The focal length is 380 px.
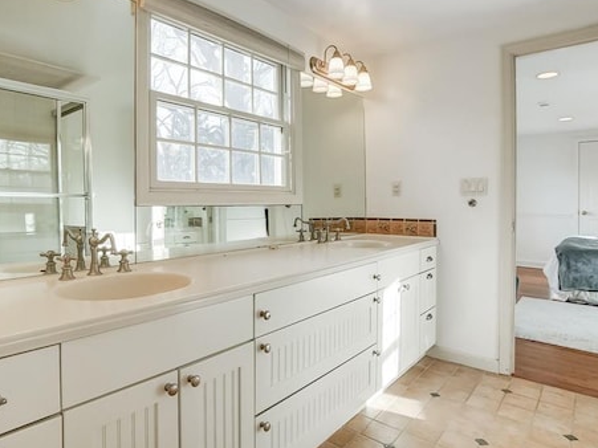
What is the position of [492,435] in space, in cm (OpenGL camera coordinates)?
(93, -102, -198)

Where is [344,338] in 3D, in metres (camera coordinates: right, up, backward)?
(0.20, -0.53, -1.81)

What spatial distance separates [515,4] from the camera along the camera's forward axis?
227cm

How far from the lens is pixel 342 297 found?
178 centimetres

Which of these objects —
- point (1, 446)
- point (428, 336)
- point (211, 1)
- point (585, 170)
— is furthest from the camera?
point (585, 170)

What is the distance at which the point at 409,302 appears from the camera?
95.0 inches

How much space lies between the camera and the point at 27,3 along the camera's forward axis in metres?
1.22

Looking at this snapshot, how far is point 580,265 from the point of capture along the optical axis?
4394 mm

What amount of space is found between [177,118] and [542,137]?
6766 millimetres

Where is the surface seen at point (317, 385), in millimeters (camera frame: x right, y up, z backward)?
(71, -680, -1661)

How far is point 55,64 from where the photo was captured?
51.9 inches

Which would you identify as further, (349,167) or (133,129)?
(349,167)

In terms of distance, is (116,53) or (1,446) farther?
(116,53)

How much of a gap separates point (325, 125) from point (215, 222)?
119 centimetres

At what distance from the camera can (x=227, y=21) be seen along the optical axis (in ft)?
6.17

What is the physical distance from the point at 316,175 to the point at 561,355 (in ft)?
7.31

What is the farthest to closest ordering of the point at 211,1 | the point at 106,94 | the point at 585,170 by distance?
the point at 585,170, the point at 211,1, the point at 106,94

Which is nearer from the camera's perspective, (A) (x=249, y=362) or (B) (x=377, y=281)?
(A) (x=249, y=362)

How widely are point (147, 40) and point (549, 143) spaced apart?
6.93 metres

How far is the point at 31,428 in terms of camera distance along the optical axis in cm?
80

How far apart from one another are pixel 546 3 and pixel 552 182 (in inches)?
203

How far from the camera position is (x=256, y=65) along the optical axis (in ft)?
7.18

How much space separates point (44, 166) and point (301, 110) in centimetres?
159
